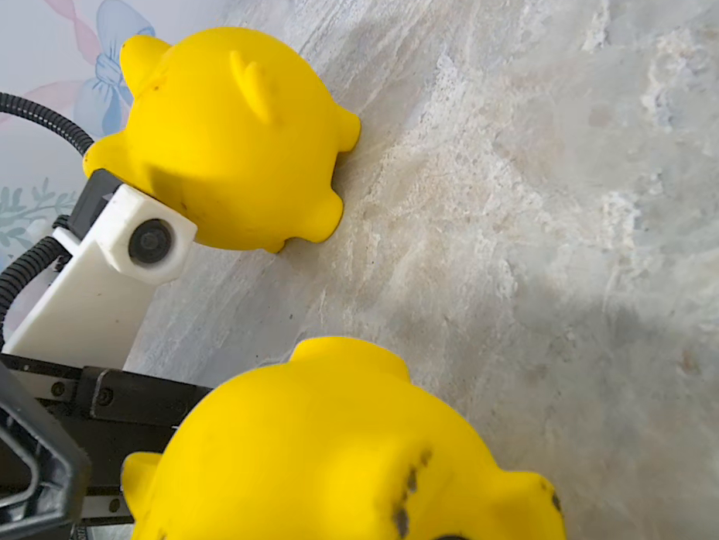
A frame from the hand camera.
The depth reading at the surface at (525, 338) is 17.3 cm.
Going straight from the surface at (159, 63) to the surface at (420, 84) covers 12.4 cm.
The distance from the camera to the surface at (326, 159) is 26.1 cm.
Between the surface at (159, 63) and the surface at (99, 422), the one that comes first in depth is the surface at (99, 422).
